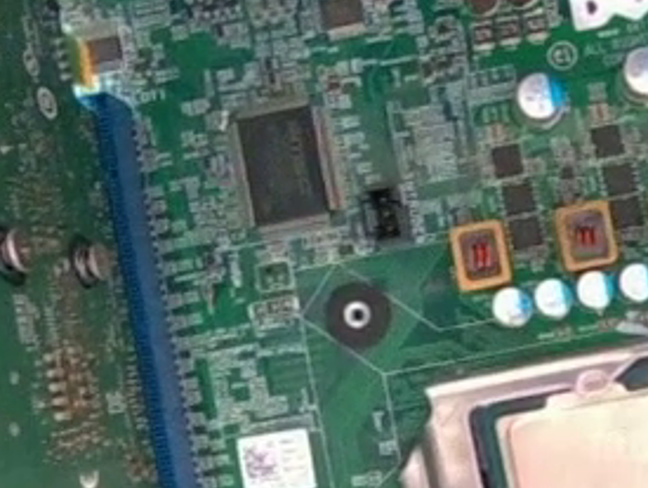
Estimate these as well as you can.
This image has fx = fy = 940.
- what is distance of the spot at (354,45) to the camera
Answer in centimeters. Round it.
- 17 centimeters
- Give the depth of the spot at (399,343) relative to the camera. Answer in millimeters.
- 168 millimeters
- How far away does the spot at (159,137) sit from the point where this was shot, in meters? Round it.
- 0.18 meters
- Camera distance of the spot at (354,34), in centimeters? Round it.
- 17 centimeters
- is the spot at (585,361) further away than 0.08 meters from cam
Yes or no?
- yes
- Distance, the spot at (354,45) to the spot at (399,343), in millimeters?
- 55 millimeters
